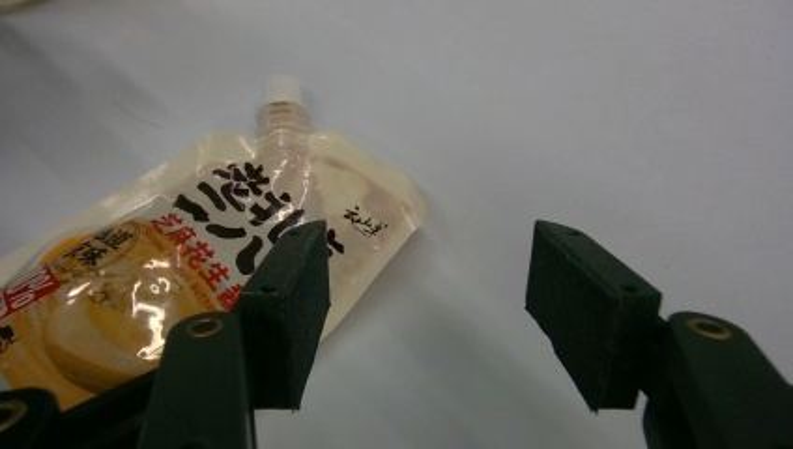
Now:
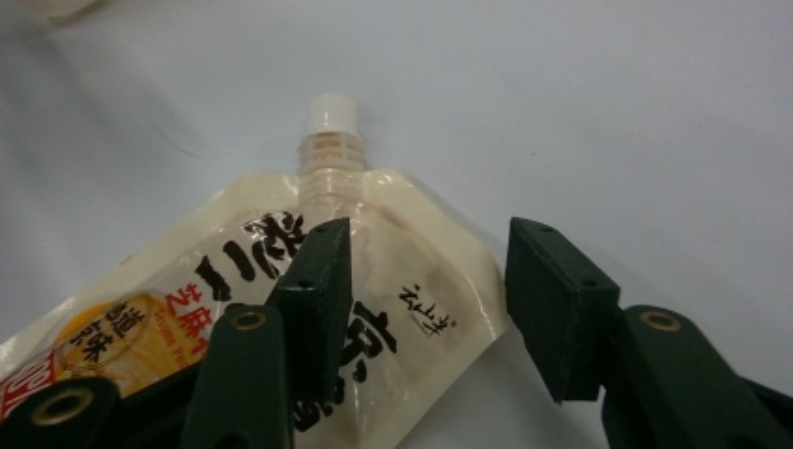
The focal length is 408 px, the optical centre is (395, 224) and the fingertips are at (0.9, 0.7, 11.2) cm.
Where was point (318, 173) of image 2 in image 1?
[273, 132]
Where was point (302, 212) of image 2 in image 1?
[261, 162]
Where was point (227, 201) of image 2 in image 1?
[196, 154]
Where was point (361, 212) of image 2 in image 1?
[310, 162]
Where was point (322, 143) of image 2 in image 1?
[276, 110]
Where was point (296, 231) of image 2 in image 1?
[257, 176]
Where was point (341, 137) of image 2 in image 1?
[291, 106]
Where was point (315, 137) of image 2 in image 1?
[269, 106]
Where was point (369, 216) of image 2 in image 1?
[316, 164]
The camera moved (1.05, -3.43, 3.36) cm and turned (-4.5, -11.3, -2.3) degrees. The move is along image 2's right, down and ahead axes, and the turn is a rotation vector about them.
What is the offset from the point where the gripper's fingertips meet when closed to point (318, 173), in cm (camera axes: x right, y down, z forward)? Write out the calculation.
In image 1: (273, 132)
Lens distortion: small
Corrected for the turn = (273, 132) rotated by (4.5, 11.3, 2.3) degrees = (360, 99)
Disparity in y = 99 − 173 = -74 px
Pixels from centre = 99 − 224 = -125 px
Depth = (focal length × move down − pixels from centre × move ahead) / disparity = (408 × (-3.43) − (-125) × 3.36) / (-74) = (-1399.44 − (-420)) / (-74) = -979.44 / (-74) = 13.2 cm
Right of the camera = (x − centre x) × depth / focal length = (318 − 395) × 13.2 / 408 = -2.5 cm
Down from the camera = (y − centre y) × depth / focal length = (173 − 224) × 13.2 / 408 = -1.6 cm
From the fingertips = (right, down, depth) − fingertips = (-2.5, -1.6, 13.2) − (0.9, 0.7, 11.2) = (-3.4, -2.3, 2.0) cm
Would the fingertips close on that exact spot? no
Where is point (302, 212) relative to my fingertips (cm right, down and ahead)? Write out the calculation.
In image 1: (261, 162)
Lens distortion: small
Corrected for the turn = (261, 162) rotated by (4.5, 11.3, 2.3) degrees = (348, 128)
Disparity in y = 128 − 212 = -84 px
Pixels from centre = 128 − 224 = -96 px
Depth = (focal length × move down − pixels from centre × move ahead) / disparity = (408 × (-3.43) − (-96) × 3.36) / (-84) = (-1399.44 − (-322.56)) / (-84) = -1076.88 / (-84) = 12.8 cm
Right of the camera = (x − centre x) × depth / focal length = (302 − 395) × 12.8 / 408 = -2.9 cm
Down from the camera = (y − centre y) × depth / focal length = (212 − 224) × 12.8 / 408 = -0.4 cm
From the fingertips = (right, down, depth) − fingertips = (-2.9, -0.4, 12.8) − (0.9, 0.7, 11.2) = (-3.8, -1.1, 1.6) cm
Would the fingertips close on that exact spot? no
